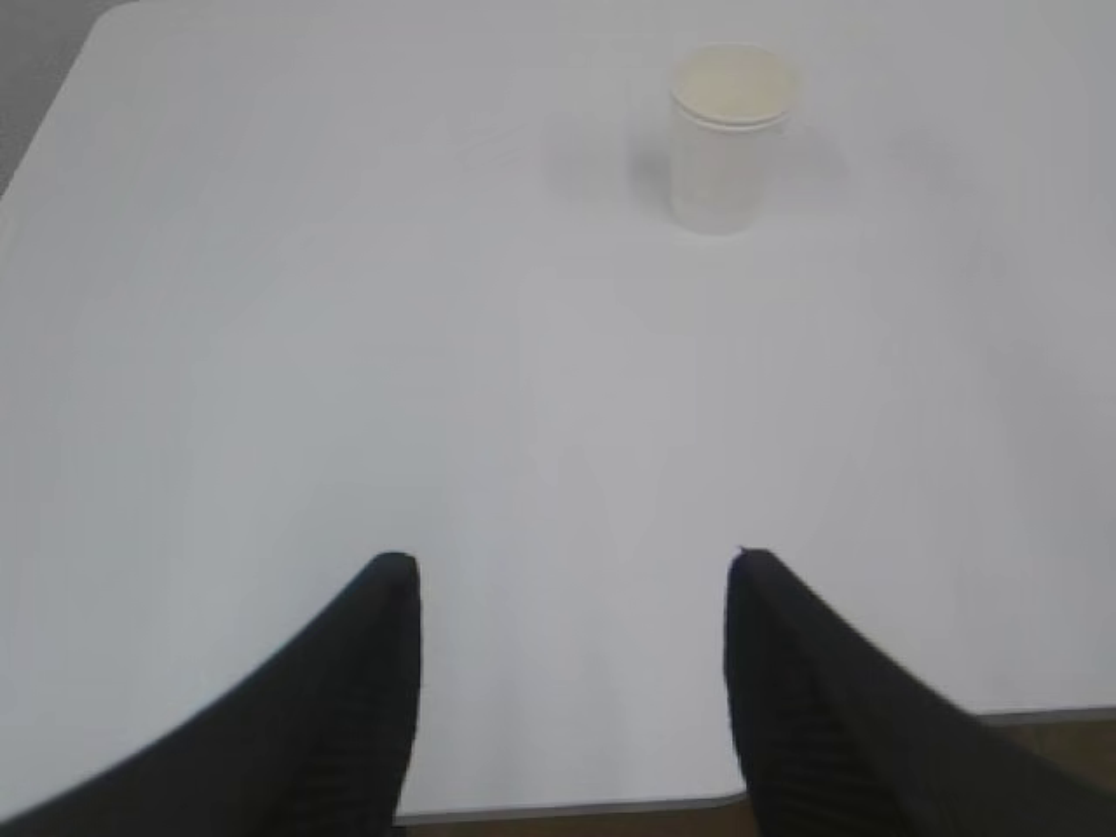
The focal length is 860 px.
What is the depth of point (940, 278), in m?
0.476
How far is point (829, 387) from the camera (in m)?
0.422
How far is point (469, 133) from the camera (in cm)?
55.3
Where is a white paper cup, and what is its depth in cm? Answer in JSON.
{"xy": [734, 91], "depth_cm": 47.0}
